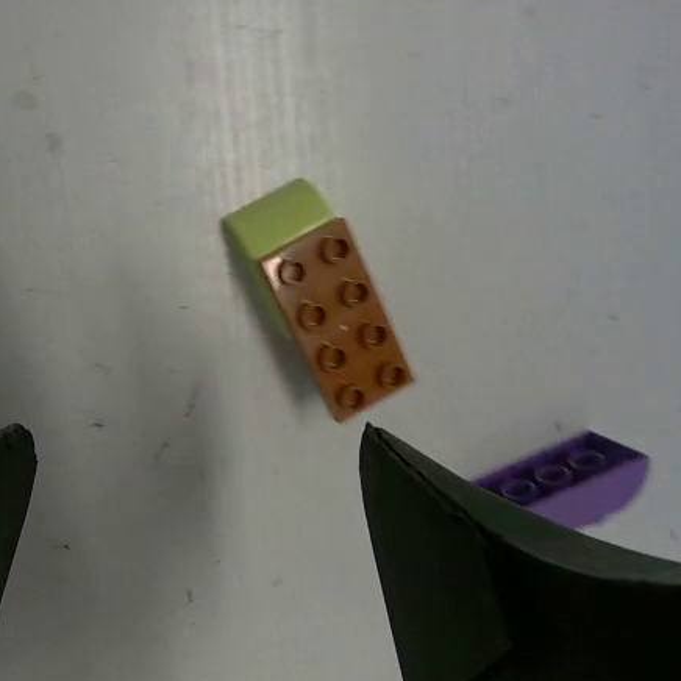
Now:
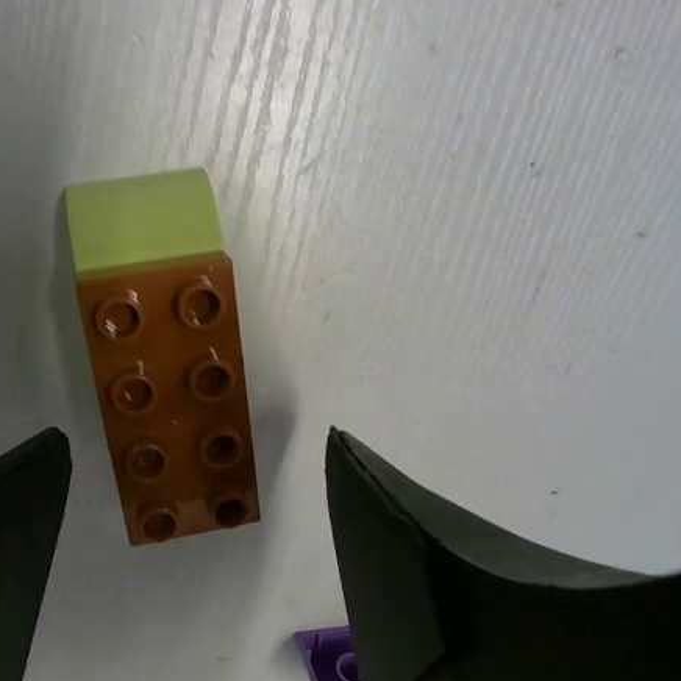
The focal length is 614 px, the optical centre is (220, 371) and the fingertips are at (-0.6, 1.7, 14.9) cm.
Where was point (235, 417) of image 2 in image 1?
[376, 313]
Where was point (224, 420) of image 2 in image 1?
[370, 317]
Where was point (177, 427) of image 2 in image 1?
[344, 329]
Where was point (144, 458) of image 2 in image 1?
[331, 356]
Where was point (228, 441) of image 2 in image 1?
[378, 328]
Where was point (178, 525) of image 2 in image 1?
[366, 395]
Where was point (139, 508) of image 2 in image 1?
[337, 392]
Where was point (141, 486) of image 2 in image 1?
[334, 375]
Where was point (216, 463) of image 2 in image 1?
[375, 345]
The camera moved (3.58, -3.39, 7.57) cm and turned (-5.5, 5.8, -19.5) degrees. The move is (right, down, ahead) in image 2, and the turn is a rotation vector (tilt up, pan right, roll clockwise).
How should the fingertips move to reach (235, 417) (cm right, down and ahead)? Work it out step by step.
In image 1: (376, 313)
Lens distortion: small
Corrected for the turn = (376, 313) rotated by (5.5, -5.8, 19.5) degrees = (334, 301)
Parallax in y = 301 - 417 = -116 px
Pixels from centre = 301 - 371 = -70 px
Depth = (focal length * move down - pixels from centre * move ahead) / parallax = (614 * (-3.39) - (-70) * 7.57) / (-116) = (-2081.46 - (-529.9)) / (-116) = -1551.56 / (-116) = 13.4 cm
Right of the camera = (x - centre x) * depth / focal length = (235 - 220) * 13.4 / 614 = 0.3 cm
Down from the camera = (y - centre y) * depth / focal length = (417 - 371) * 13.4 / 614 = 1.0 cm
Offset = (right, down, depth) - fingertips = (0.3, 1.0, 13.4) - (-0.6, 1.7, 14.9) = (0.9, -0.7, -1.5) cm
If I closed now, would that point be between the fingertips? maybe
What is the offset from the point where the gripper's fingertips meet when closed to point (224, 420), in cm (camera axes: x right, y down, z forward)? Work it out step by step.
In image 1: (370, 317)
Lens distortion: small
Corrected for the turn = (370, 317) rotated by (5.5, -5.8, 19.5) degrees = (327, 302)
Parallax in y = 302 - 420 = -118 px
Pixels from centre = 302 - 371 = -69 px
Depth = (focal length * move down - pixels from centre * move ahead) / parallax = (614 * (-3.39) - (-69) * 7.57) / (-118) = (-2081.46 - (-522.33)) / (-118) = -1559.13 / (-118) = 13.2 cm
Right of the camera = (x - centre x) * depth / focal length = (224 - 220) * 13.2 / 614 = 0.1 cm
Down from the camera = (y - centre y) * depth / focal length = (420 - 371) * 13.2 / 614 = 1.1 cm
Offset = (right, down, depth) - fingertips = (0.1, 1.1, 13.2) - (-0.6, 1.7, 14.9) = (0.7, -0.6, -1.7) cm
If I closed now, would that point be between the fingertips? maybe
